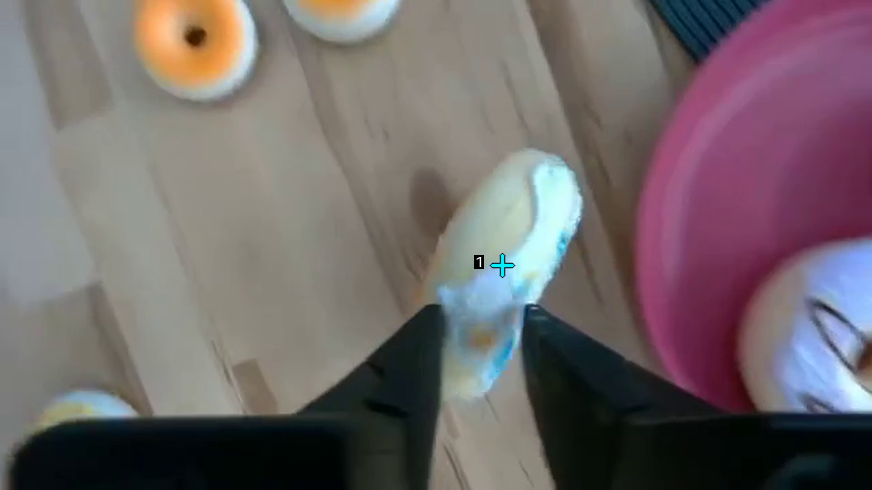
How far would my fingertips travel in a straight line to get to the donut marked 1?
Roughly 1.7 cm

